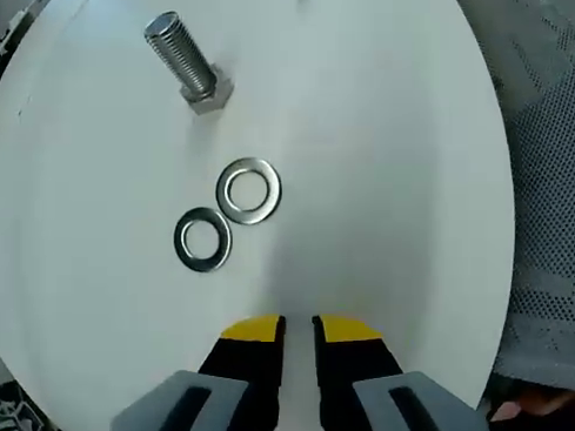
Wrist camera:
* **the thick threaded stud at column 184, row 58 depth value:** 10.2 cm.
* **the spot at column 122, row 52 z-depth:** 16.4 cm.
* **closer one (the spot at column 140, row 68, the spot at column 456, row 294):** The spot at column 456, row 294.
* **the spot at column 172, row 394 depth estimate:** 5.3 cm.
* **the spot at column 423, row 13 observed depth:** 14.1 cm.
